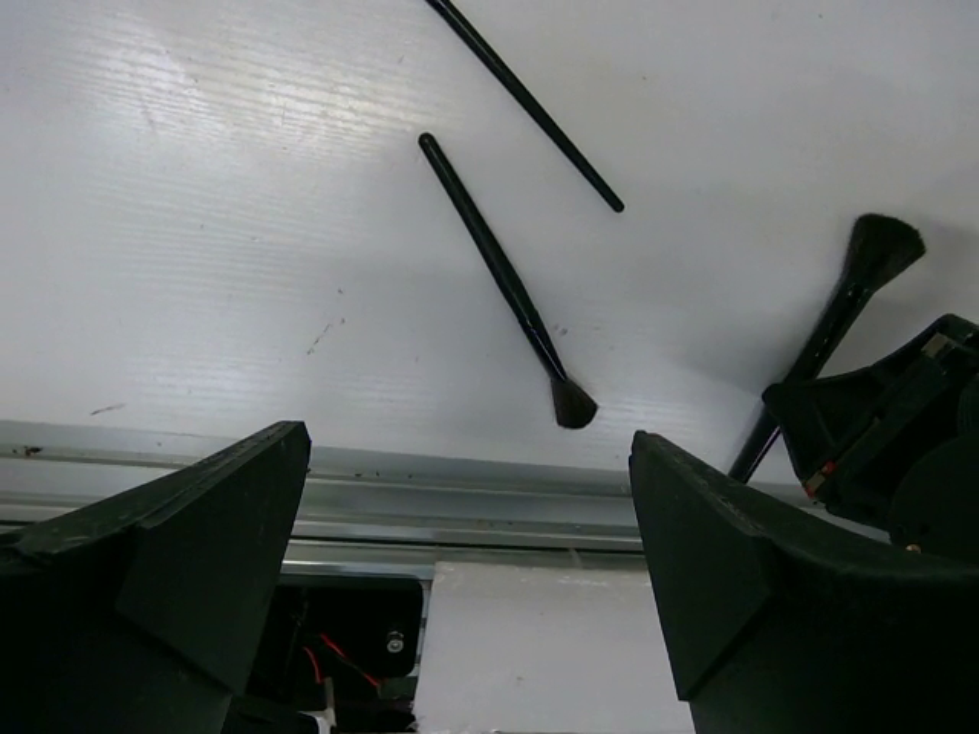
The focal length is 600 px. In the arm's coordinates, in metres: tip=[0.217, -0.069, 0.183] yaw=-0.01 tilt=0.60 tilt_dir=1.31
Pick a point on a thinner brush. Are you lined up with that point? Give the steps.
Thinner brush: at (575, 409)
Going straight down, the gripper lands at: (426, 304)
Offset right in the image ≈ 0.081 m
Offset up in the image ≈ -0.060 m
Image right, in the arm's axes = (cos(yaw), sin(yaw)) = (cos(-0.01), sin(-0.01)) = (1.000, -0.010)
Image up, in the arm's axes = (-sin(yaw), cos(yaw)) = (0.010, 1.000)
Move = offset right * image right + offset up * image up = 0.081 * (1.000, -0.010) + (-0.060) * (0.010, 1.000) = (0.080, -0.061) m
Target = tip + move = (0.217, -0.069) + (0.080, -0.061) = (0.297, -0.130) m
Distance to move = sqrt(0.080^2 + (-0.061)^2) = 0.101 m
Lined up (within 0.02 m)? 0.101 >= 0.02, so no
